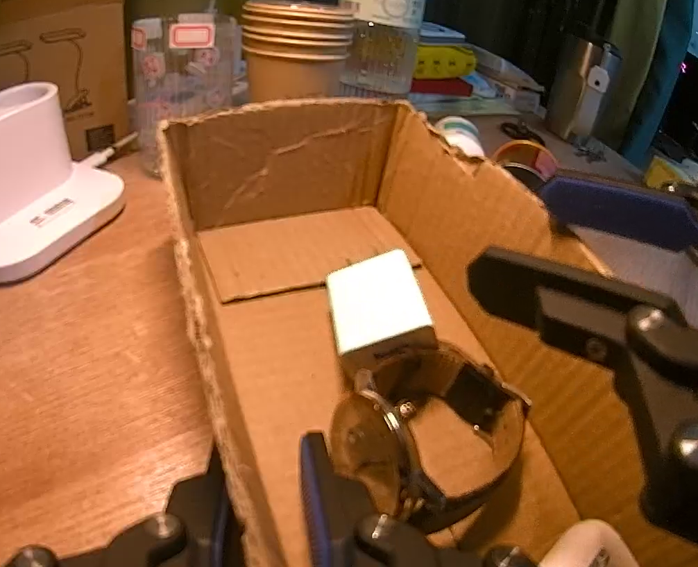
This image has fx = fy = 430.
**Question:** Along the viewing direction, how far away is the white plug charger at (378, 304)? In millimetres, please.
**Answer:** 154 mm

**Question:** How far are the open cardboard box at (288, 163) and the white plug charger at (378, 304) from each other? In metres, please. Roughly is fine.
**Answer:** 0.10 m

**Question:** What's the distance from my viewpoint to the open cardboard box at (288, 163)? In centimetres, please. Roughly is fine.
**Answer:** 21 cm

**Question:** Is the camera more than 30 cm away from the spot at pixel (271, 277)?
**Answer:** nope

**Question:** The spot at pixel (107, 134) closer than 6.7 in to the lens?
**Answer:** nope

